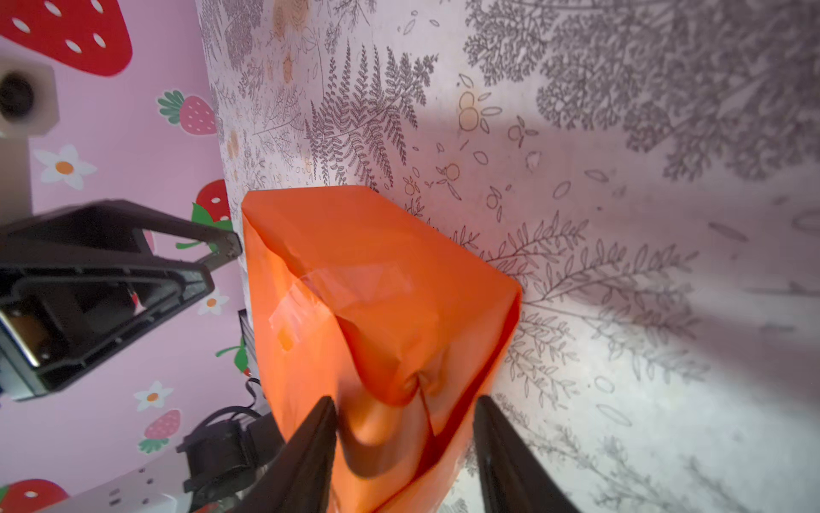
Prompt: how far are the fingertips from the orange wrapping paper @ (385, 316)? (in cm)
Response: Estimated at 3.2 centimetres.

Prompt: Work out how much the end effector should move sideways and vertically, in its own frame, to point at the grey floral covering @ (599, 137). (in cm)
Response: The in-plane displacement from the gripper axis to the grey floral covering @ (599, 137) amounts to 6.7 centimetres to the right and 7.6 centimetres up.

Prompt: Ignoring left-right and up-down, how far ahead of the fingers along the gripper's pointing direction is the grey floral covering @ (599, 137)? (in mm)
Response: 44 millimetres.

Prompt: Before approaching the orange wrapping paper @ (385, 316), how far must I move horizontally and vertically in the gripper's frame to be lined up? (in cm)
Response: It's 0.7 centimetres to the left and 2.9 centimetres up in the gripper's frame.

